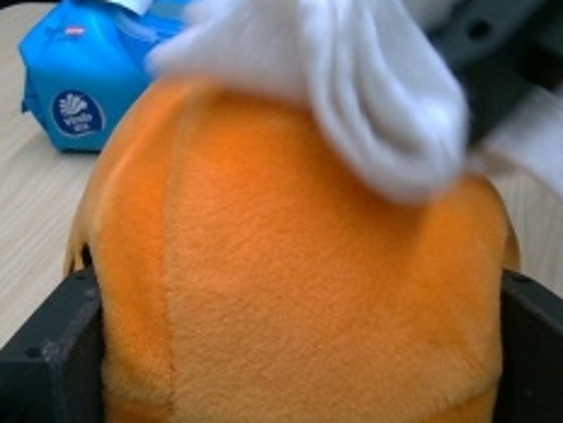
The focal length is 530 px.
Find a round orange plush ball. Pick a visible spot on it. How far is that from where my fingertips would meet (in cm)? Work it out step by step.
Where the fingertips would meet: pixel (295, 290), depth ≈ 11.2 cm
Round orange plush ball: pixel (297, 322), depth ≈ 7.1 cm
Ahead = object depth - fingertip depth = 7.1 - 11.2 = -4.1 cm
Right of the fingertips ≈ -0.4 cm
Down from the fingertips ≈ 0.2 cm
Total distance = √(ahead² + right² + down²) = √((-4.1)² + (-0.4)² + 0.2²) = 4.1 cm
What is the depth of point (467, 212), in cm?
8.2
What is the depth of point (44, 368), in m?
0.064
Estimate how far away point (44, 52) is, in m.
0.287
